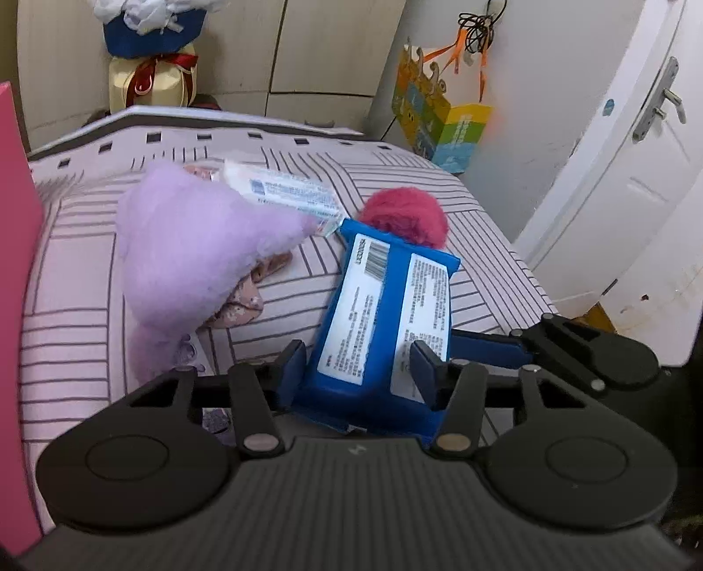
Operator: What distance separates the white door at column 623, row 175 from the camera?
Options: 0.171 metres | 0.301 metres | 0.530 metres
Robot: 0.530 metres
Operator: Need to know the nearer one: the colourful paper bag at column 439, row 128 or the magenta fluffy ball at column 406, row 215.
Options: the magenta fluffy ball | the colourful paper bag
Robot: the magenta fluffy ball
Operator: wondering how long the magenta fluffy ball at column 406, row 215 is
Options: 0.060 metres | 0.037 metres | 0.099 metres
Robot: 0.060 metres
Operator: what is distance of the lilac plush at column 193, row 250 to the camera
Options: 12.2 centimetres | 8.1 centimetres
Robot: 12.2 centimetres
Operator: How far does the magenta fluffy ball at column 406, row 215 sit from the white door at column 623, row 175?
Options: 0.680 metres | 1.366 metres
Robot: 0.680 metres
